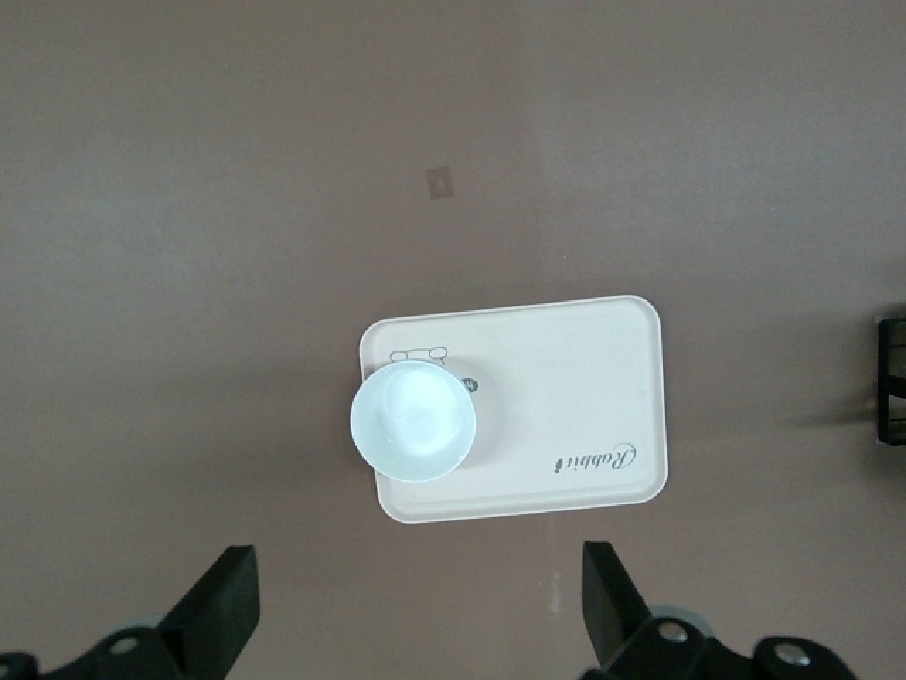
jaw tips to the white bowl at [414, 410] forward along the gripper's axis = 39.4 cm
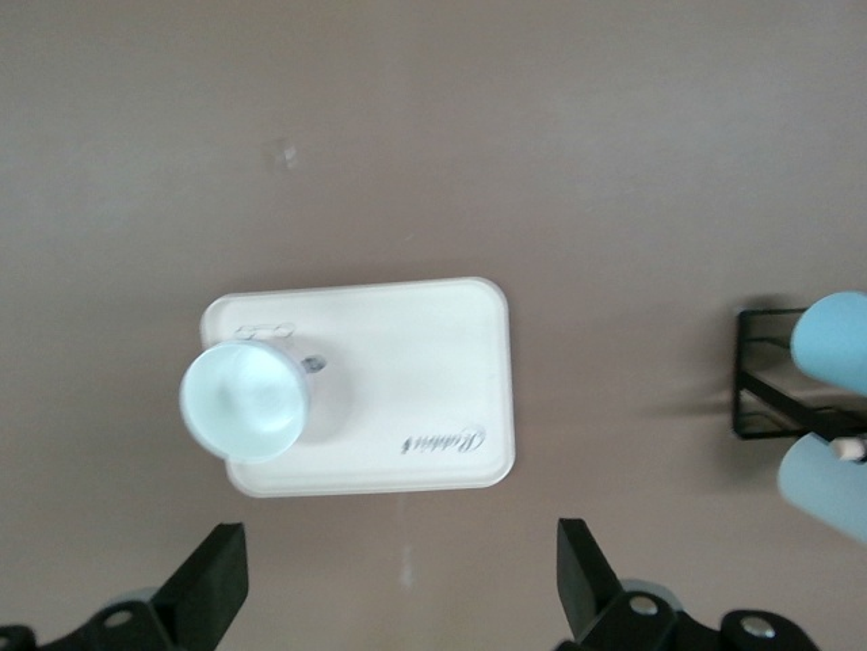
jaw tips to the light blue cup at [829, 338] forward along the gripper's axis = 24.5 cm
